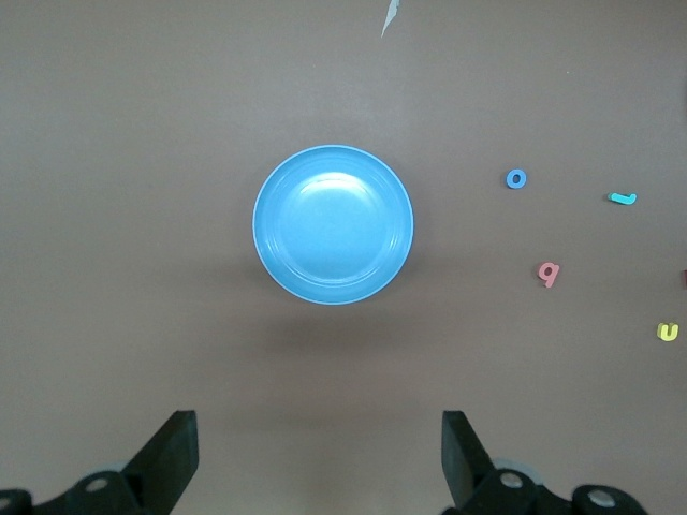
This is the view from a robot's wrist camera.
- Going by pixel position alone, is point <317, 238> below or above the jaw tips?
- above
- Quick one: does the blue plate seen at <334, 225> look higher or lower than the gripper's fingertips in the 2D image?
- higher
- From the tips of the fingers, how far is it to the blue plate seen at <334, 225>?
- 0.379 m
